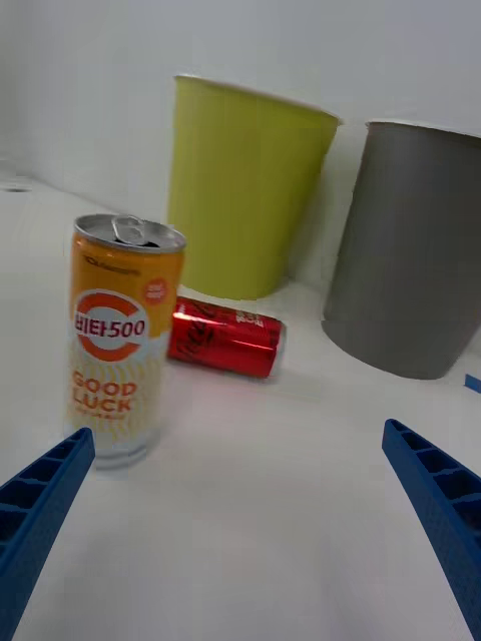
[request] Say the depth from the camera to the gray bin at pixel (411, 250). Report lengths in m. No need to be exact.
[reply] 0.36 m.
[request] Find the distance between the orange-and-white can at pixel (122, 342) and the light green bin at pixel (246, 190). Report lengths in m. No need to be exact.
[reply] 0.29 m.
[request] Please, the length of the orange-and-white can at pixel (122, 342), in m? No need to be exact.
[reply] 0.14 m.
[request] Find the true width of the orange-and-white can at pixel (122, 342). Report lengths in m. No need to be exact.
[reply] 0.05 m.
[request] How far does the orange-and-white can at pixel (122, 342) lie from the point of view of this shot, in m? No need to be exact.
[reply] 0.18 m.
